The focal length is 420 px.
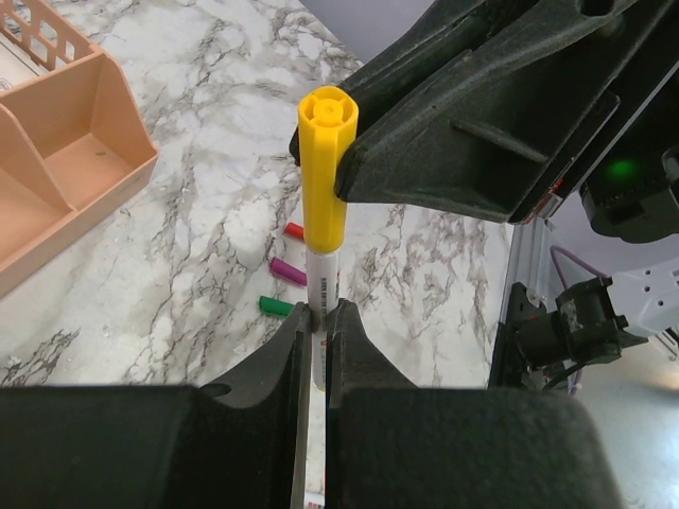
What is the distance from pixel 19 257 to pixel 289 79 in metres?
0.382

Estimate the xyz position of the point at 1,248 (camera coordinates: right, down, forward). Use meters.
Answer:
(-0.213, -0.007, 0.256)

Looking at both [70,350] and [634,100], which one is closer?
[634,100]

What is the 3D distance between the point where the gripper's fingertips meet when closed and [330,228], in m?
0.054

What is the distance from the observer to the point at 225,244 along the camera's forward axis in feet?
1.229

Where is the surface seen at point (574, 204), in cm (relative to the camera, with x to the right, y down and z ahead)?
(40.8, -9.9, 72.8)

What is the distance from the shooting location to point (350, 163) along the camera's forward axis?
0.290ft

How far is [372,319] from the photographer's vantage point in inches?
17.20

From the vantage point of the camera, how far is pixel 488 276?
1.947 ft

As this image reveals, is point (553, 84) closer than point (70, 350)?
Yes

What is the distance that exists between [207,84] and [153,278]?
23.4 cm

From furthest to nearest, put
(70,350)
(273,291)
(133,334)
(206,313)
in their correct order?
(273,291) > (206,313) > (133,334) > (70,350)

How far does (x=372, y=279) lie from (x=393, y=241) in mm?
70

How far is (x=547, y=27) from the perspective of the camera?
0.333 ft

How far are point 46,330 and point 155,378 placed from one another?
3.01 inches

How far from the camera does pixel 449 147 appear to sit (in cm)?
11.0

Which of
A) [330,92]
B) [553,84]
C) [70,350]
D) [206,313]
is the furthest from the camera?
[206,313]

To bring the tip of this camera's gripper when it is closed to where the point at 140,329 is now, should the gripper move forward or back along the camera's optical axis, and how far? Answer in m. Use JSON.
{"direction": "forward", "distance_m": 0.156}

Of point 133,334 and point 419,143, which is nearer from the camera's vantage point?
point 419,143

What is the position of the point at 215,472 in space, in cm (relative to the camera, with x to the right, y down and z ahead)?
(-1.1, 1.9, 3.6)

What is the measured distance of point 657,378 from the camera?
2.510ft

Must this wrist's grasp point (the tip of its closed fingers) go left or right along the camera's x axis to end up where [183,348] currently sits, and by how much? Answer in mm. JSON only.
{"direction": "left", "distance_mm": 115}

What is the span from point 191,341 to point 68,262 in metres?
0.104

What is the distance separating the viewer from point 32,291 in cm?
27.7

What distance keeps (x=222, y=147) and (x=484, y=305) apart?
0.383 m

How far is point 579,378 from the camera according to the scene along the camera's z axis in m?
0.598

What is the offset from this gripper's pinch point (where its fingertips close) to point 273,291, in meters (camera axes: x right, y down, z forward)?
(-0.057, 0.010, 0.234)
